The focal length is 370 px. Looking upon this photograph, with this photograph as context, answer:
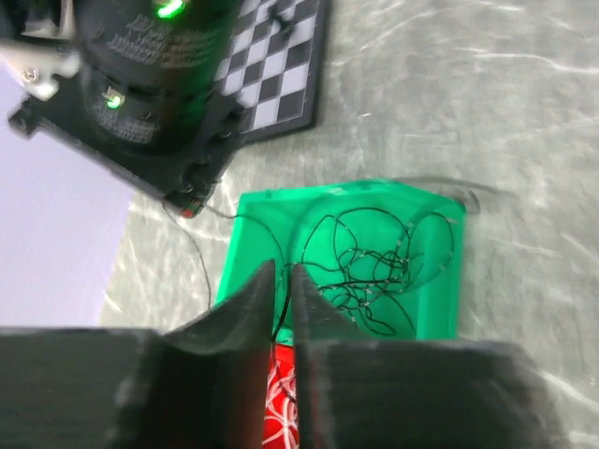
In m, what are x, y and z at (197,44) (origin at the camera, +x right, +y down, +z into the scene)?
(-0.033, -0.059, 0.118)

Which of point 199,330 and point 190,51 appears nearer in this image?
point 199,330

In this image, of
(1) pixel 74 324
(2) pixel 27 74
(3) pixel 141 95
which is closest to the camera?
(3) pixel 141 95

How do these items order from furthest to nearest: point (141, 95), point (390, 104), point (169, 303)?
point (169, 303)
point (390, 104)
point (141, 95)

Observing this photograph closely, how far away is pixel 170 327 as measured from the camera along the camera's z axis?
0.45 m

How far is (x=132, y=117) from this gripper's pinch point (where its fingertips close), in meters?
0.09

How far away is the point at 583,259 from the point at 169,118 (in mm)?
264

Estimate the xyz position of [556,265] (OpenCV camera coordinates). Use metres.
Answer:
(0.174, 0.026, 0.244)

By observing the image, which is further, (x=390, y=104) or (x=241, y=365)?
(x=390, y=104)

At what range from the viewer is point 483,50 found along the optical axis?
0.32 metres

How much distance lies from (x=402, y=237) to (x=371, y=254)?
0.03 meters

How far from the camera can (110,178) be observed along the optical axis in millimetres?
588

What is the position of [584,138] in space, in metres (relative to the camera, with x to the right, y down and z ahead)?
(0.203, -0.062, 0.257)

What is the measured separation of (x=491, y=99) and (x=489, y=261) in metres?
0.14

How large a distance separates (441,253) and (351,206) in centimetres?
7.5

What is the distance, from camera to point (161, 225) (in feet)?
1.75

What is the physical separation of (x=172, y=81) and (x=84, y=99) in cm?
6.2

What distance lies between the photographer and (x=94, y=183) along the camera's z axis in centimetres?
56.8

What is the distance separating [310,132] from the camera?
1.360 ft

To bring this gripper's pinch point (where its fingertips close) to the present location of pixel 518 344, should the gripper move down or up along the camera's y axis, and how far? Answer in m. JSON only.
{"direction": "down", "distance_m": 0.061}

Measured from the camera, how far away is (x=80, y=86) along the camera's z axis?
17.9cm

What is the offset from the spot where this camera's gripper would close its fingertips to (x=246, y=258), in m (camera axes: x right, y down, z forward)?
(-0.039, 0.010, 0.172)

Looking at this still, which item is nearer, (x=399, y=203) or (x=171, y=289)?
(x=399, y=203)

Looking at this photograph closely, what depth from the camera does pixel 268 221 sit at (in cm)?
34.2

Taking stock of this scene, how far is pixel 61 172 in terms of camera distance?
20.89 inches

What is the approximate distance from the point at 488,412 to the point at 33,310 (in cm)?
60.9

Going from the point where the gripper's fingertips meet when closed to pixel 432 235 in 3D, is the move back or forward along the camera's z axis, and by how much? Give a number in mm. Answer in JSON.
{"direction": "forward", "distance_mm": 104}
